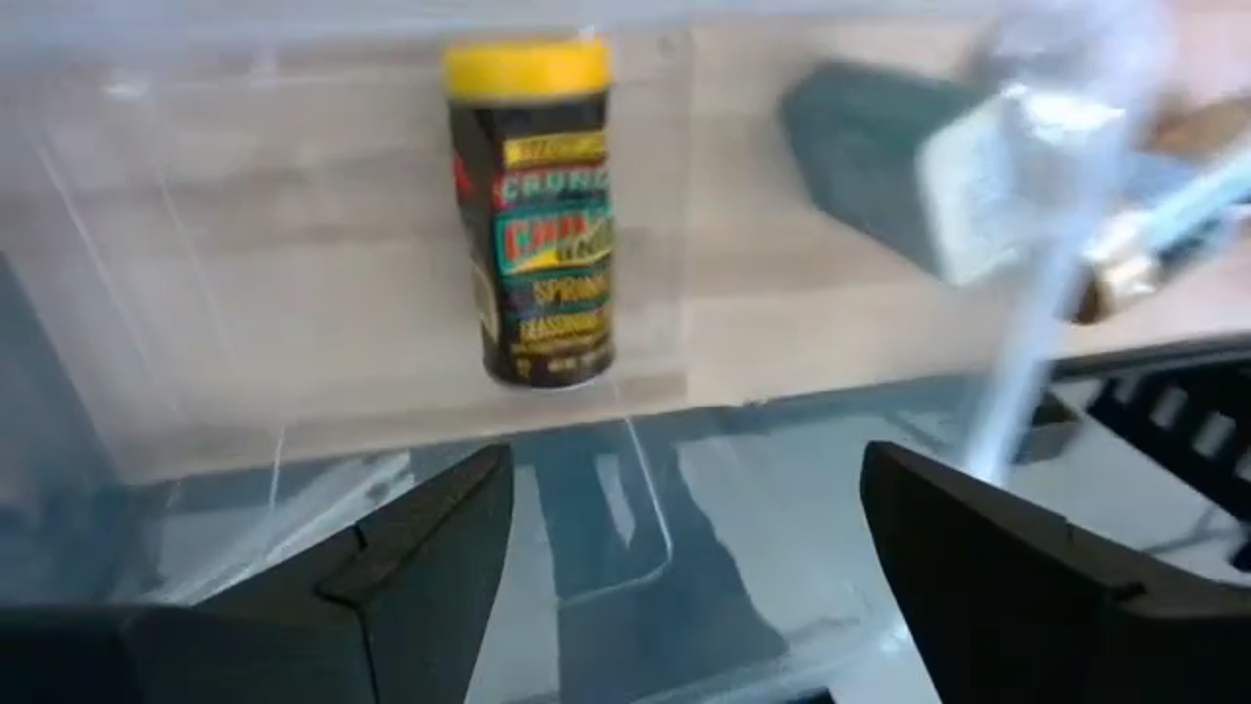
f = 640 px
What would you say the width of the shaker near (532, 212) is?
The shaker near (532, 212): about 4.7 cm.
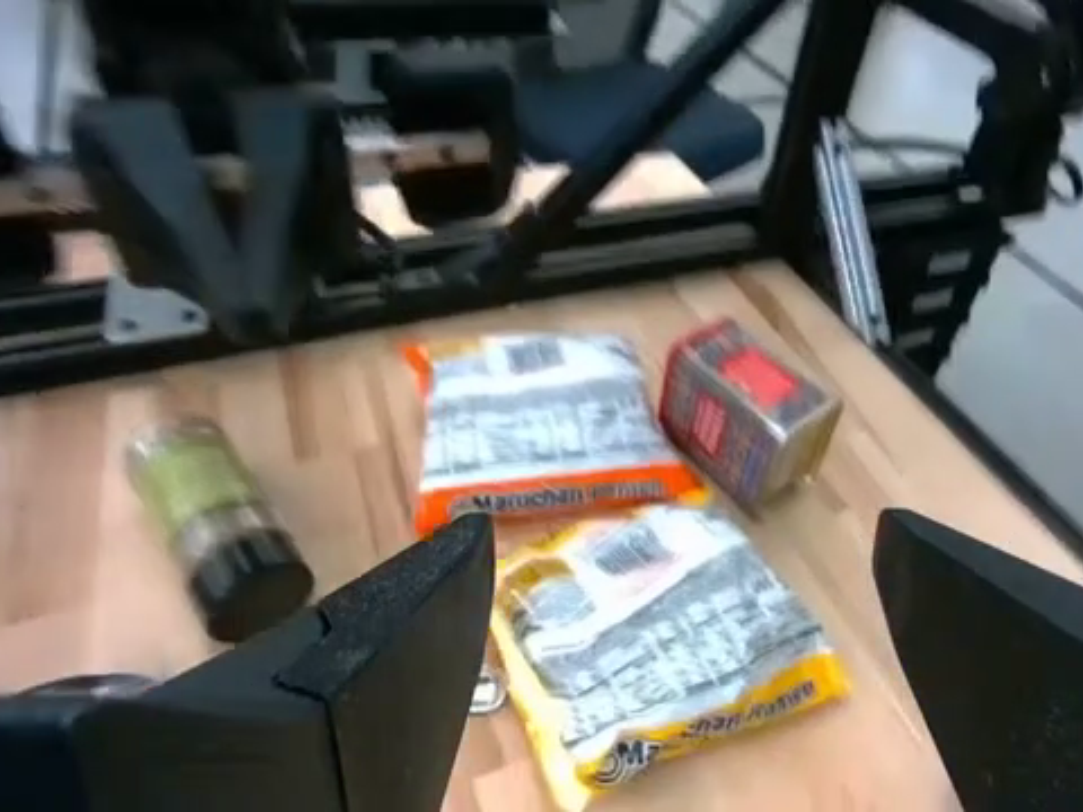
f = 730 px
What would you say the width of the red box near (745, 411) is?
The red box near (745, 411): about 9.3 cm.
